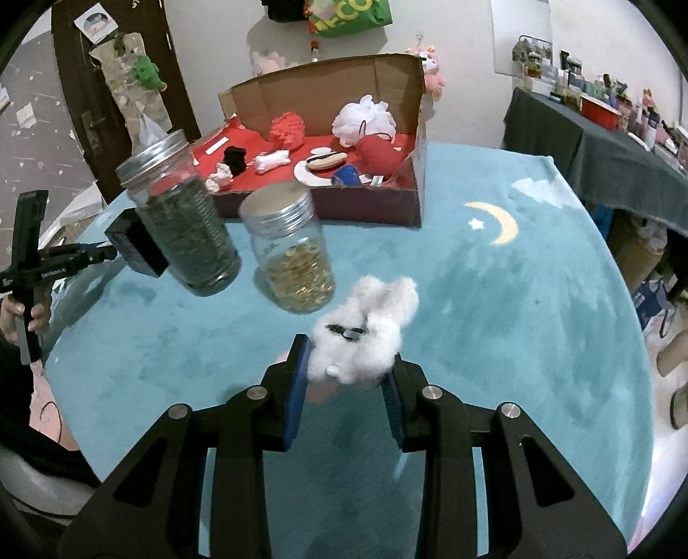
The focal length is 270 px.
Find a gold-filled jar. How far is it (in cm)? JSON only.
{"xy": [292, 254], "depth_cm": 14.4}
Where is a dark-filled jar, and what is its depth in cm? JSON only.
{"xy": [185, 224], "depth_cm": 16.0}
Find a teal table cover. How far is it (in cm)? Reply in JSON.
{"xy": [516, 323], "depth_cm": 14.1}
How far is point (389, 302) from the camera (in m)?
0.110
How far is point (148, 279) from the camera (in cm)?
23.4
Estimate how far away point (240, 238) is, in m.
0.250
